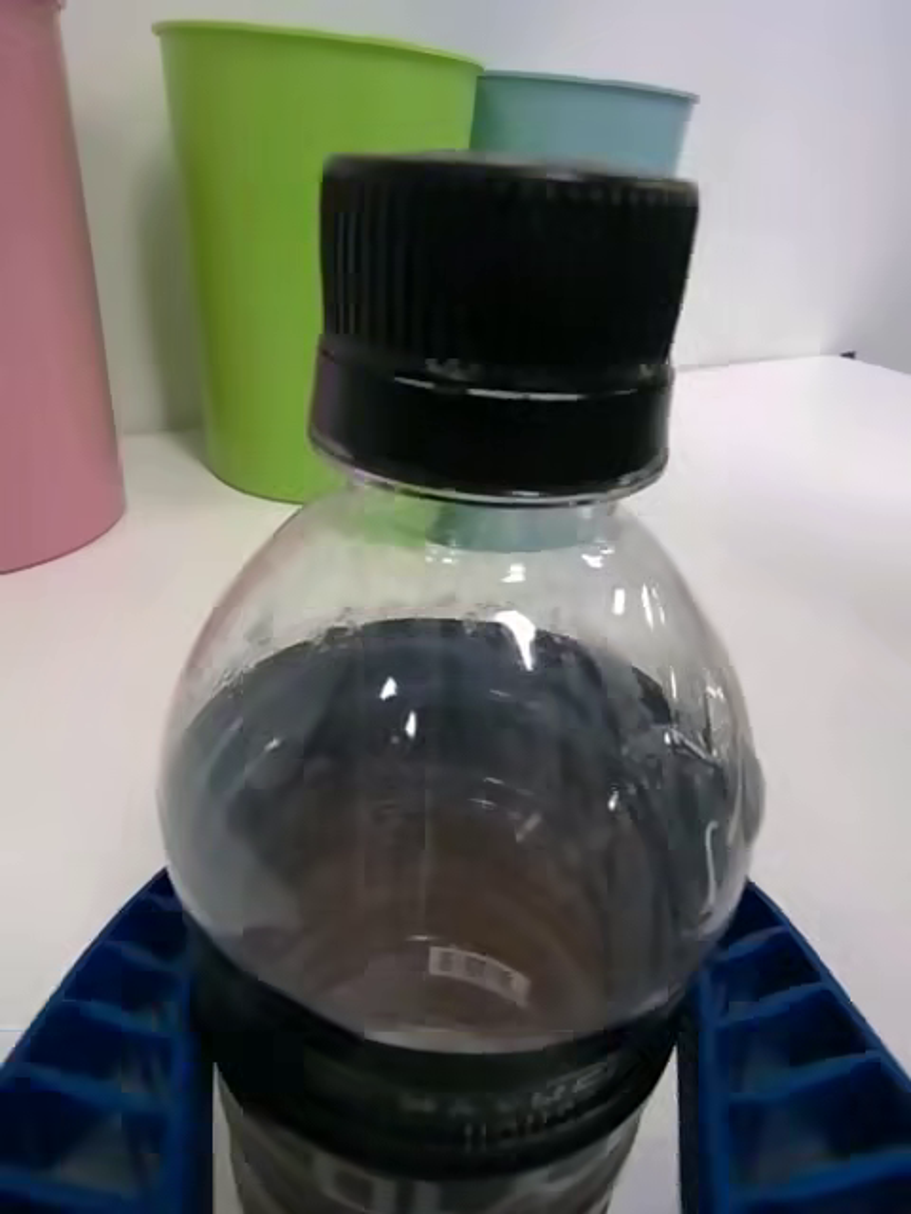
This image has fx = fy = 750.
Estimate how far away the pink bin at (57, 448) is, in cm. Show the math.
Real size ≈ 21.2 cm
Opposite edges: (61, 48), (61, 554)
Size in the image = 554 - 48 = 506 px
Depth = focal length × real size / size in the image = 750 × 21.2 / 506 = 31.4 cm
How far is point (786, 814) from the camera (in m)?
0.247
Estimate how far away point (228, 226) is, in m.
0.364
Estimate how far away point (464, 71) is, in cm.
35.3
